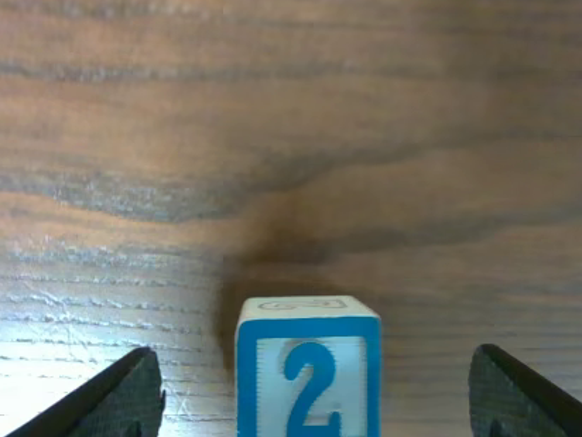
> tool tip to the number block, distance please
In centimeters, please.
~0.6cm.
